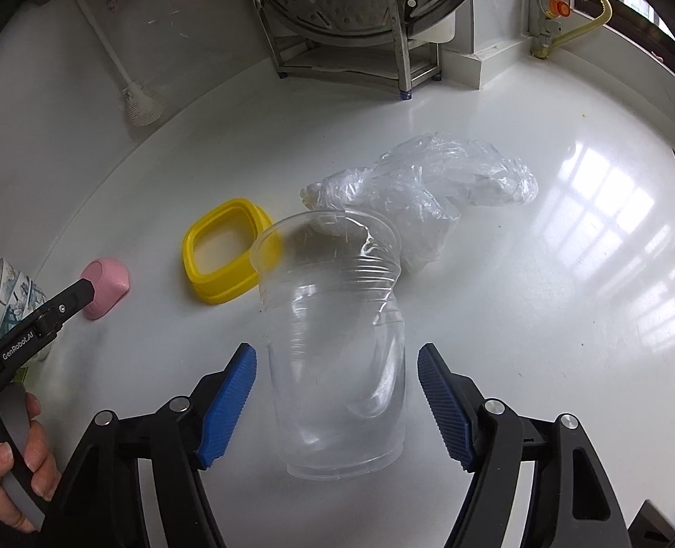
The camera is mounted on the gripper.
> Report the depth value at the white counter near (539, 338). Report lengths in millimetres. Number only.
119
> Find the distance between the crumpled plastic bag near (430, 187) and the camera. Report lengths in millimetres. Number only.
127
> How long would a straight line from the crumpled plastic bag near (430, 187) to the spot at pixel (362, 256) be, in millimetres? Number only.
50
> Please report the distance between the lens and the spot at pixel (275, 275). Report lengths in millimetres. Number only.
119
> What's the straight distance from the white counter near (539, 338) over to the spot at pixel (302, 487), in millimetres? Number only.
145
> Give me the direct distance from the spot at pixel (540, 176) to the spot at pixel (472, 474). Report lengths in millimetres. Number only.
210
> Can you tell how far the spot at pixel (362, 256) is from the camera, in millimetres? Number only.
116
